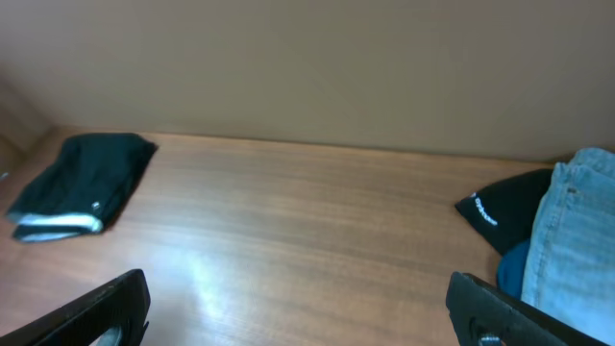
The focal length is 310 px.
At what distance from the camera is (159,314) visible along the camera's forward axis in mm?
515

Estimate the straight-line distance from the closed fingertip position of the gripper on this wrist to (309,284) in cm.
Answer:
43.1

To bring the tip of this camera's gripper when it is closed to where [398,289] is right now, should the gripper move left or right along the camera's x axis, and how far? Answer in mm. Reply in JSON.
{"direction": "right", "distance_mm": 143}

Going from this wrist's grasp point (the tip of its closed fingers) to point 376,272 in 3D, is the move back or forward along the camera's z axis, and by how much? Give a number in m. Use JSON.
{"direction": "forward", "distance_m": 0.398}

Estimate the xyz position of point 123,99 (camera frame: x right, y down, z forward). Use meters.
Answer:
(-0.421, -0.169, 0.721)

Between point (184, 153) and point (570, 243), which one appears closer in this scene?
point (570, 243)

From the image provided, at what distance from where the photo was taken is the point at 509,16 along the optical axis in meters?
0.375

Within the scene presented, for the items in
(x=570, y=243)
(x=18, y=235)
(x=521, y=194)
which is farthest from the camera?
(x=18, y=235)

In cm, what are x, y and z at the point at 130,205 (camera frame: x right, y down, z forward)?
(-37.8, 7.2, 67.3)

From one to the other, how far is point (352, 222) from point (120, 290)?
49.4cm

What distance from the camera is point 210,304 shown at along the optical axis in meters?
0.511

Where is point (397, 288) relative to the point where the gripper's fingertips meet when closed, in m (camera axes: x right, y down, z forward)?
(0.142, 0.142, 0.377)

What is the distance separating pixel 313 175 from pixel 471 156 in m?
0.303

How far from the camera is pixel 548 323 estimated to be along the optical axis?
6.3cm

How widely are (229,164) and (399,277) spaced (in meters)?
0.416

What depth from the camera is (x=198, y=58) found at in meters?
0.557

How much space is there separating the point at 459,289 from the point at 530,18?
0.422 meters

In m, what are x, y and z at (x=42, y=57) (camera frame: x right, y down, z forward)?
(-0.563, -0.248, 0.664)

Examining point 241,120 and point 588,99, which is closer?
point 588,99

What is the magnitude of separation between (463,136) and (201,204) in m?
0.520

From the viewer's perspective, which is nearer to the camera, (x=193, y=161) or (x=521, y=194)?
(x=521, y=194)

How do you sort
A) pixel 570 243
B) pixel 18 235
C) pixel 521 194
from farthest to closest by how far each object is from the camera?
pixel 18 235, pixel 521 194, pixel 570 243

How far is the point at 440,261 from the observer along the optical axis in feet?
1.590

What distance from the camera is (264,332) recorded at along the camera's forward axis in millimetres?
469

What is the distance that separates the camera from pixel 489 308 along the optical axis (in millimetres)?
76

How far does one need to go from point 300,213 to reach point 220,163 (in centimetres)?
23.4

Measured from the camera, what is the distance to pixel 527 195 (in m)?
0.509
